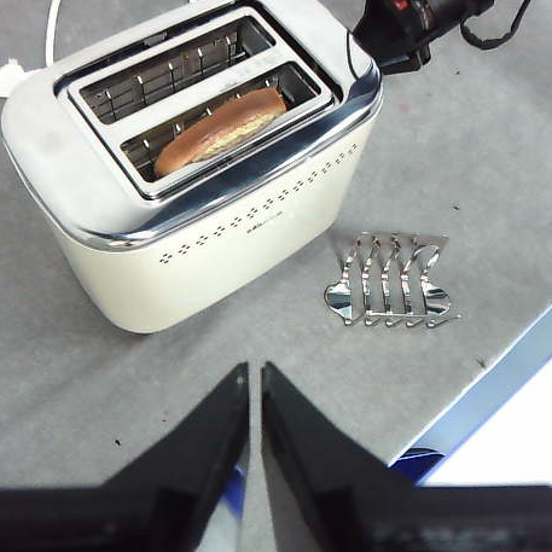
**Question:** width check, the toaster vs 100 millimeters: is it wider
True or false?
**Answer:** True

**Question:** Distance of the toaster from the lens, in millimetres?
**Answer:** About 332 millimeters

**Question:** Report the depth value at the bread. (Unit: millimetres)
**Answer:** About 353 millimeters

